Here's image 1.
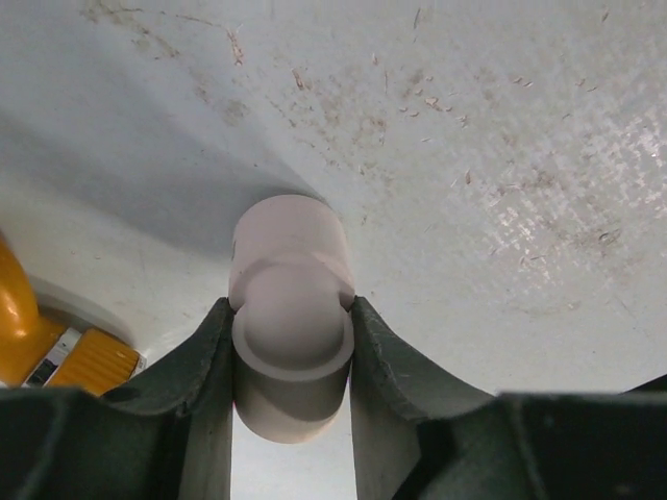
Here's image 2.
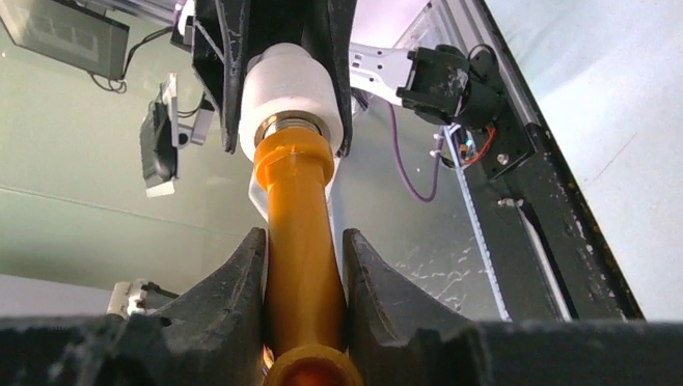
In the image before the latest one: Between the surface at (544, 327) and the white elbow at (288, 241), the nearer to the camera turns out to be the white elbow at (288, 241).
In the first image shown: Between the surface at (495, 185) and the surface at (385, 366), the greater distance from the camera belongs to the surface at (495, 185).
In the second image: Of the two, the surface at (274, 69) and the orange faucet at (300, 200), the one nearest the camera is the orange faucet at (300, 200).
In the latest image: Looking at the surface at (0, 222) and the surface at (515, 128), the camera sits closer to the surface at (515, 128).
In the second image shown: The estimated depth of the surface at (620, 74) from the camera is 49 cm.
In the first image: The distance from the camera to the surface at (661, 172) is 15 cm.
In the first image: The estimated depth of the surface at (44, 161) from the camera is 13 cm.
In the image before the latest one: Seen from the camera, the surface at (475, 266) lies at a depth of 17 cm.
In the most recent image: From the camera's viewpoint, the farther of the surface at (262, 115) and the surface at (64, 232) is the surface at (64, 232).
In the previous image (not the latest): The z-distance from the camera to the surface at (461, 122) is 14 cm.
